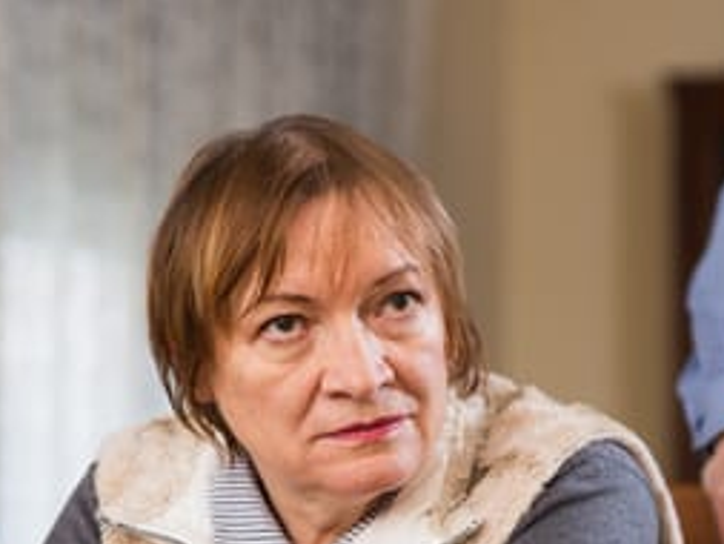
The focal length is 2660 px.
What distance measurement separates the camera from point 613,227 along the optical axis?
23.8ft

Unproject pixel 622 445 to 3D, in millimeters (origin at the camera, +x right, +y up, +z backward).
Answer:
(171, -114, -1742)

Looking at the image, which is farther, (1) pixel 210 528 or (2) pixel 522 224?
(2) pixel 522 224

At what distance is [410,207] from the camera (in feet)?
5.60

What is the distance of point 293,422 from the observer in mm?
1695

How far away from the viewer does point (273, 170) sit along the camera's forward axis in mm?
1697

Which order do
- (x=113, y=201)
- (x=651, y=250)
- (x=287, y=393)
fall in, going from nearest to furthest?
(x=287, y=393) < (x=113, y=201) < (x=651, y=250)

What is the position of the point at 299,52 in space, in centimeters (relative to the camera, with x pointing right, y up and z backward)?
(-15, 51, -628)

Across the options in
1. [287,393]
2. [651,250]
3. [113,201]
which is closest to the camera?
[287,393]

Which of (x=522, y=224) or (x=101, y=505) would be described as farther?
(x=522, y=224)

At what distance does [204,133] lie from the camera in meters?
5.90

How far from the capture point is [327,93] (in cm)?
639

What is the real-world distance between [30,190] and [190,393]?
11.7 ft

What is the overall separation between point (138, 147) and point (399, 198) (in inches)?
157

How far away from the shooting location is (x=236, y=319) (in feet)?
5.58

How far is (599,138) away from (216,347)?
5.66 m

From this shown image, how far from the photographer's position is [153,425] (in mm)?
1887

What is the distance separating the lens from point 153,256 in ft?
5.81

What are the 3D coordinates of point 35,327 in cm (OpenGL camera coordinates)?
(-65, -11, -528)

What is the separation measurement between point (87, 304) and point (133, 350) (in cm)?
21

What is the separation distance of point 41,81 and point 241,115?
0.79 m

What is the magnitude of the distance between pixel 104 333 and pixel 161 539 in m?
3.78

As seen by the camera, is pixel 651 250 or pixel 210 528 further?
pixel 651 250
